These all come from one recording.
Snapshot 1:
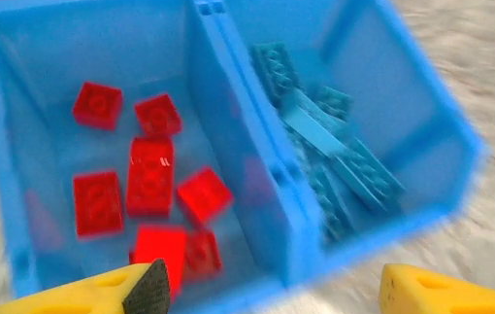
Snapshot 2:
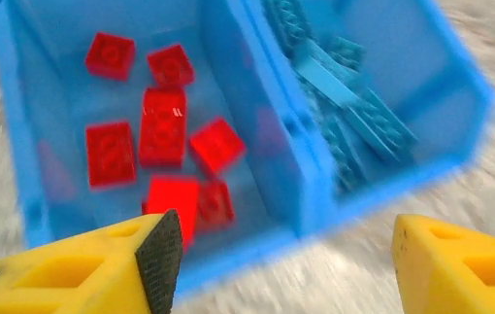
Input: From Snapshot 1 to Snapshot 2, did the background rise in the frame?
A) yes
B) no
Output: A) yes
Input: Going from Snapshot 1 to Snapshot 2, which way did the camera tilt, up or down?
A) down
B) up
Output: A) down
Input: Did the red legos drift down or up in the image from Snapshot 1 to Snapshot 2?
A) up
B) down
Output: A) up
